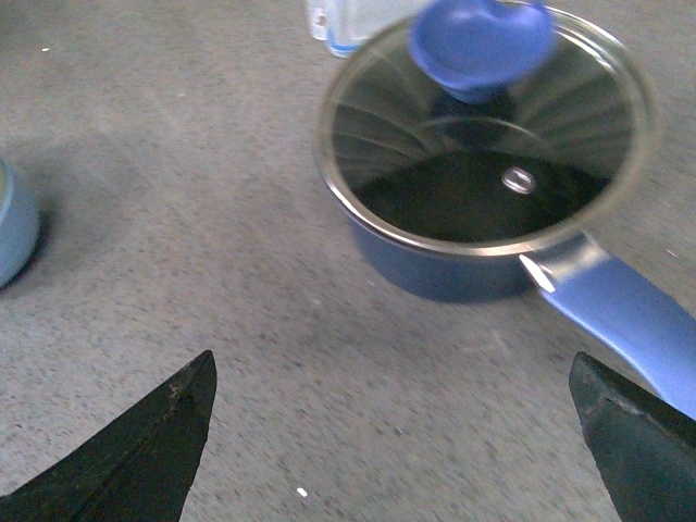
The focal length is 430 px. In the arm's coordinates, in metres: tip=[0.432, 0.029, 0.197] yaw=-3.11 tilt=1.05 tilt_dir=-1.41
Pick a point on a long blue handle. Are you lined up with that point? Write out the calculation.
Long blue handle: pixel (610, 299)
Where the gripper would land if it went straight down: (424, 450)
Offset right in the image ≈ 0.087 m
Offset up in the image ≈ 0.048 m
Image right, in the arm's axes = (cos(yaw), sin(yaw)) = (cos(-3.11), sin(-3.11)) = (-1.000, -0.032)
Image up, in the arm's axes = (-sin(yaw), cos(yaw)) = (0.032, -1.000)
Move = offset right × image right + offset up × image up = 0.087 × (-1.000, -0.032) + 0.048 × (0.032, -1.000) = (-0.085, -0.051) m
Target = tip + move = (0.432, 0.029) + (-0.085, -0.051) = (0.347, -0.022) m
Length of the move = √((-0.085)² + (-0.051)²) = 0.099 m
Lined up (within 0.02 m)? 0.099 ≥ 0.02, so no
